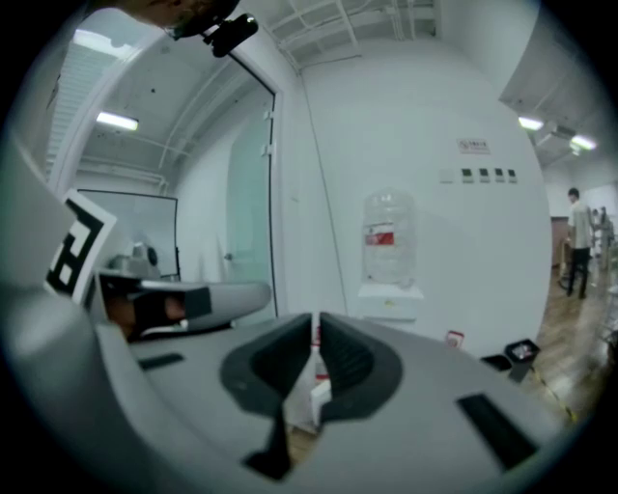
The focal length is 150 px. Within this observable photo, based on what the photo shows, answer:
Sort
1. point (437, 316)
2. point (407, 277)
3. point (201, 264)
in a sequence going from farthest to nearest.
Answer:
point (201, 264)
point (437, 316)
point (407, 277)

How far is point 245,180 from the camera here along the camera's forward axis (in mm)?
1092

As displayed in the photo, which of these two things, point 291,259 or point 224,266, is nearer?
point 291,259

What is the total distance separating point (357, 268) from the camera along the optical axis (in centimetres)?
87.8

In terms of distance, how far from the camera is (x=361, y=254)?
2.839ft

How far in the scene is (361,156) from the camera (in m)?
0.846

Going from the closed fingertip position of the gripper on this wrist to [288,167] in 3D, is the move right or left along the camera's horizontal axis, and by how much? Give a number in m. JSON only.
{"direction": "left", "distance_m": 0.161}

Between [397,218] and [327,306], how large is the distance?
0.720 metres

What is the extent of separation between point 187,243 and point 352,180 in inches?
111.28

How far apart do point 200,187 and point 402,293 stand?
9.228 ft

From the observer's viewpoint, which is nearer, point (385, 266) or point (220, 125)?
point (385, 266)

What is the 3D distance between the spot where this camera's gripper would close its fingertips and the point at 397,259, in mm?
601

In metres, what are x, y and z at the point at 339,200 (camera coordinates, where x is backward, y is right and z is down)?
(-0.923, 0.178, -0.297)

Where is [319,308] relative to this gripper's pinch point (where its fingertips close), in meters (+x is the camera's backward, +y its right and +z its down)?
(-0.893, 0.057, 0.400)

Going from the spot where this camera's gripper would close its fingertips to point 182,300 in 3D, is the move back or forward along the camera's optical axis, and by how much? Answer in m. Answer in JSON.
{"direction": "back", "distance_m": 0.038}

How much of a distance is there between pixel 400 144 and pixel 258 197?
0.989m

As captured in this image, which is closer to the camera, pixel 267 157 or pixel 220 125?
pixel 267 157

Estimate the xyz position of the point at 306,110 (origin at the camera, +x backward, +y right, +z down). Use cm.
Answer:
(-101.9, -5.0, -120.0)

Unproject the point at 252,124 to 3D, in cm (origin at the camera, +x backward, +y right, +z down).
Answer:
(-108.8, -56.4, -114.1)

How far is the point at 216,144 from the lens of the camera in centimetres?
173.4

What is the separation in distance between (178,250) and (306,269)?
1.534 metres

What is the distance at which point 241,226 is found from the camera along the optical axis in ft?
3.815

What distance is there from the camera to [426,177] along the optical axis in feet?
2.232

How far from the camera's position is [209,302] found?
8.0 cm

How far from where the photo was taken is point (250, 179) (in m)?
1.006

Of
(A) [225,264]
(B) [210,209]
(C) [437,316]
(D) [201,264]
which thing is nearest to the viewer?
(C) [437,316]

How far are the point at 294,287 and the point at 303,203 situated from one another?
59.8 centimetres
